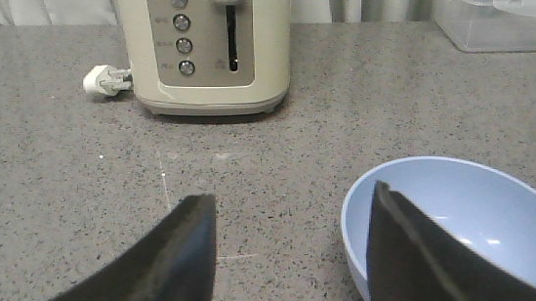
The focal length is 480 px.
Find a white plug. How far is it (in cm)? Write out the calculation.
Location: (106, 80)
Edges: (105, 94), (110, 65)
Apparent span = sqrt((110 - 105)^2 + (94 - 65)^2) = 29 px
Actual span: about 3.0 cm
Distance from the camera = focal length * actual span / apparent span = 480 * 3.0 / 29 = 49.7 cm
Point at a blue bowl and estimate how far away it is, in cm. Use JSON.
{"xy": [486, 207], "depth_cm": 32.0}
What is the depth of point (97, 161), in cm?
40.6
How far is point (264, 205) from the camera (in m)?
0.363
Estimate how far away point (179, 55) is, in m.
0.409
